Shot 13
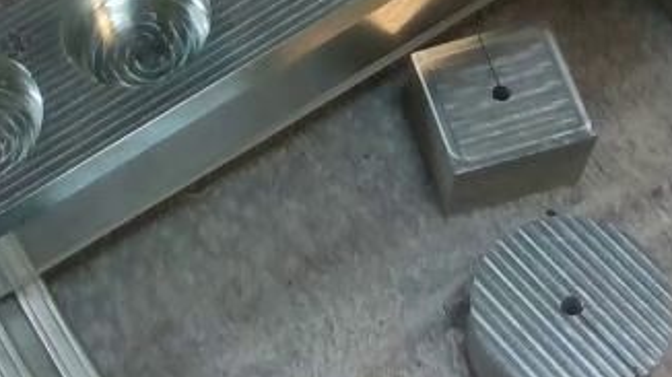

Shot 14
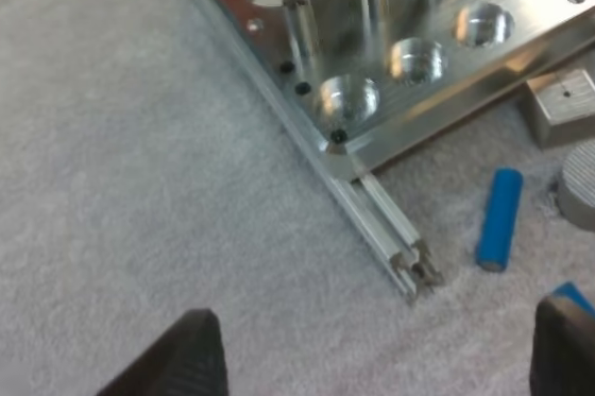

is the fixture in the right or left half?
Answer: Right.
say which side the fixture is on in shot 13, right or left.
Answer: Left.
